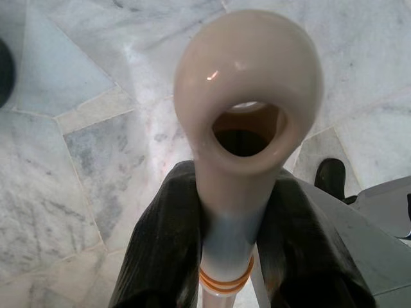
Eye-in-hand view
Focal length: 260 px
Please compare the cream broom handle seen at (247,122) and point (94,134) and say which is nearer to the camera.
A) the cream broom handle seen at (247,122)
B) point (94,134)
=> A)
How far away from the viewer does point (321,140) sit?
A) 0.361 m
B) 0.652 m
=> B)
Depth reading at point (111,224)?
A) 0.685 m
B) 0.313 m
=> A)
What is the distance between the camera and point (231,187)?
A) 0.116 m
B) 0.216 m
C) 0.034 m
D) 0.063 m
=> D)
Given point (119,185) and point (304,132), return the one farther from the camera.
A) point (304,132)
B) point (119,185)
=> B)
Give the depth of point (51,129) relative to the camera.
A) 0.660 m
B) 1.212 m
=> A)
how far is point (321,140) from the cream broom handle seen at (247,122) in real life
A) 0.926 m
B) 1.326 m
C) 0.646 m
D) 1.899 m
=> C)
Checking: how far is point (231,187) from point (94,134)?
A) 0.665 m
B) 1.226 m
=> A)
